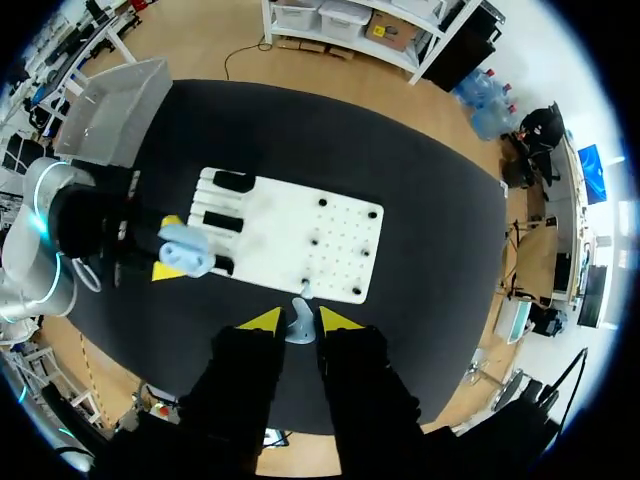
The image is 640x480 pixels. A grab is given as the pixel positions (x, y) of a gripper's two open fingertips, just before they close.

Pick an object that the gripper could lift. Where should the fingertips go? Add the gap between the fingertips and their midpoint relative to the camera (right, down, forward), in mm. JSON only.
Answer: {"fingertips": [[232, 199], [240, 170]], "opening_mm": 46, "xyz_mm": [-104, -72, 295]}

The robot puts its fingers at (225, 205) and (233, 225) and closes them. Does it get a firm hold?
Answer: No

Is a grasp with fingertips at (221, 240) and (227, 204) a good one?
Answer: Yes

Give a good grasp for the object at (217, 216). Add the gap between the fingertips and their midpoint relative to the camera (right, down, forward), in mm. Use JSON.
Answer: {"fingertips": [[223, 236], [230, 209]], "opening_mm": 41, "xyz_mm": [-117, -15, 292]}

